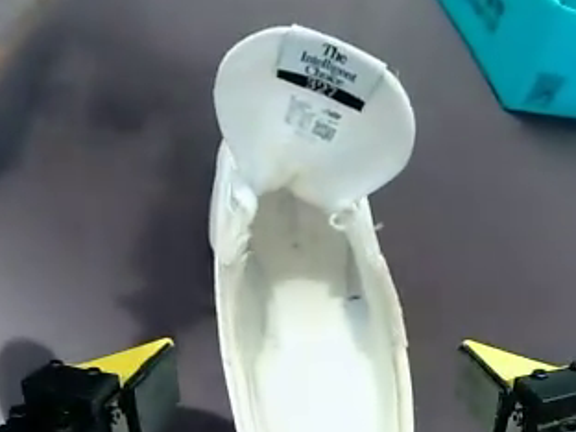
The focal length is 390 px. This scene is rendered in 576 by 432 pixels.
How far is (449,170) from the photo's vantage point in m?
0.32

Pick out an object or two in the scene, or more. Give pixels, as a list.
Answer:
- shoe (300, 215)

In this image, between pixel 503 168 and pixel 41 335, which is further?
pixel 503 168

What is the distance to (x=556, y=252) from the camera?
27.5cm

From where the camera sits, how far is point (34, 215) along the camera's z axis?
284 millimetres

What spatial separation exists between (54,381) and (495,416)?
0.10m

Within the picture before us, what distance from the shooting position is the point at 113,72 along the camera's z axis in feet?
1.26

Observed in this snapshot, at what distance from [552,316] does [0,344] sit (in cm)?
42.4

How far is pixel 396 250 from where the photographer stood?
0.28m

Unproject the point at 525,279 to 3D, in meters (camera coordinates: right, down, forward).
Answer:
(0.185, 0.052, 0.262)

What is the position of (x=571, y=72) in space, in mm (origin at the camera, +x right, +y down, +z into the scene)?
(295, -150, 308)

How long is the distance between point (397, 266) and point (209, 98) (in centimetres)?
23.2

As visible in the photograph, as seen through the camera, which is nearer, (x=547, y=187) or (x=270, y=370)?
(x=270, y=370)

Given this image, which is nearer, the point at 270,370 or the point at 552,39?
the point at 270,370

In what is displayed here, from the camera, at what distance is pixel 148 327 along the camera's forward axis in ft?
0.79

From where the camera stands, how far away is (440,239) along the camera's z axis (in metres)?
0.28

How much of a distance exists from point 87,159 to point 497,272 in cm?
35.8

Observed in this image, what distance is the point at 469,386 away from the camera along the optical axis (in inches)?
3.68
